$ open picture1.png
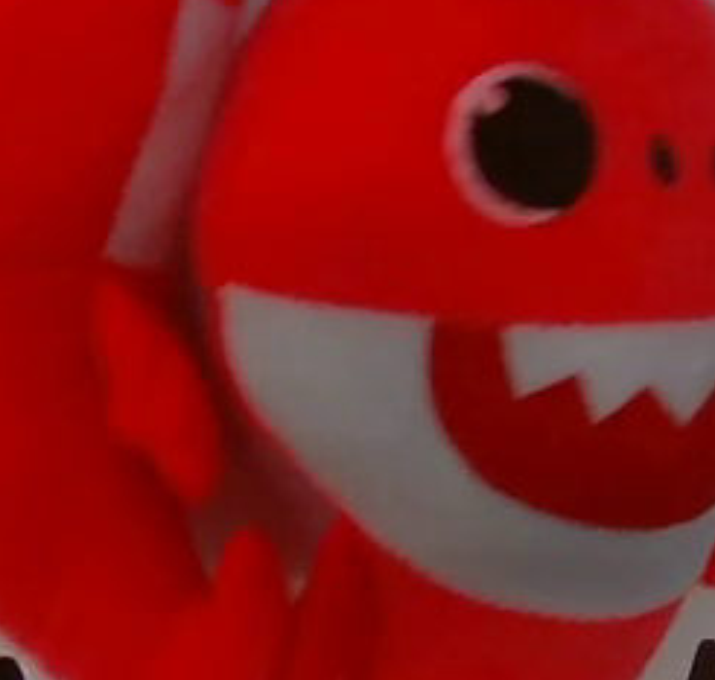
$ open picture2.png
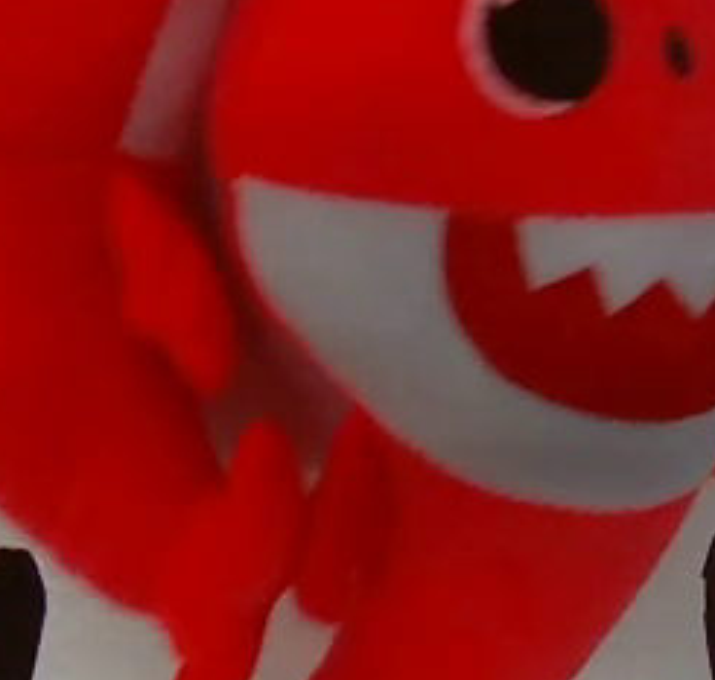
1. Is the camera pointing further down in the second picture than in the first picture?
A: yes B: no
A: yes
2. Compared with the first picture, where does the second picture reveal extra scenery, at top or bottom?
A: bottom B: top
A: bottom
